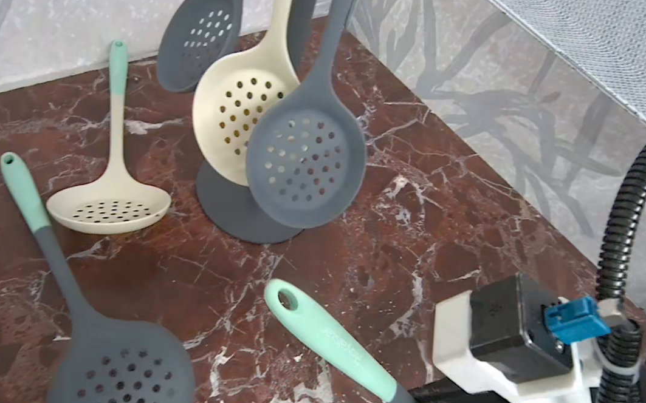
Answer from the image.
1. What depth would a depth sensor at the camera report for the dark grey utensil rack at (x=239, y=212)? Round it.
0.46 meters
2. Measured from the camera, is the point at (x=399, y=297) farther than the point at (x=54, y=349)?
yes
3. How distant is the dark grey utensil rack at (x=239, y=212) from the point at (x=357, y=42)? Round it.
0.44 meters
4. If you measured from the camera, how much farther would the point at (x=357, y=42) be than the point at (x=301, y=182)? Round it.
0.40 meters
5. What is the distance between the camera and the point at (x=185, y=25)? Round it.
0.40 meters
6. Could you estimate how far the point at (x=587, y=352) is from the camera? Round it.
0.16 meters
7. Q: distance between the point at (x=399, y=297) and the point at (x=54, y=349)? Round it.
0.34 meters
8. For this image, is the point at (x=138, y=179) less than 0.2 meters away from the camera?
no
